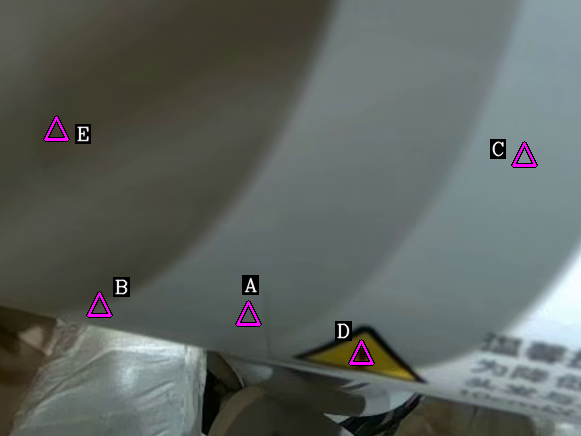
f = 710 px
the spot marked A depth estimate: 0.07 metres
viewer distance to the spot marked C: 0.05 metres
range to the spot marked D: 0.07 metres
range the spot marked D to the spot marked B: 0.03 metres
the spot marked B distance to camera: 0.07 metres
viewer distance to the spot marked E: 0.06 metres
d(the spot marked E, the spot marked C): 0.04 metres
